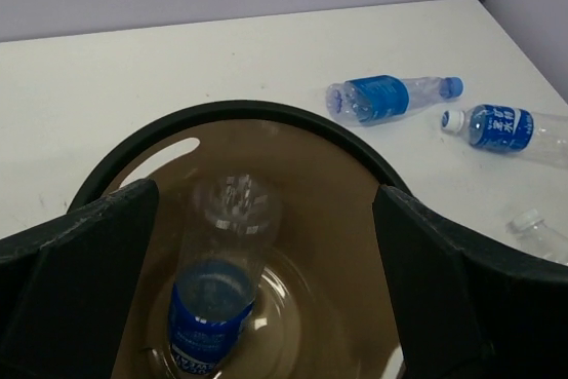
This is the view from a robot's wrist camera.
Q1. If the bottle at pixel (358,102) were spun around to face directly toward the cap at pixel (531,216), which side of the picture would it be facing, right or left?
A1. Right.

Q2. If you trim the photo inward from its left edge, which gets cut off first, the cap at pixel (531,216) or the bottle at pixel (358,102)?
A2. The bottle.

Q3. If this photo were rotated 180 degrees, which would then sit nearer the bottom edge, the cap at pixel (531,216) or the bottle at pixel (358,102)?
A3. The bottle.

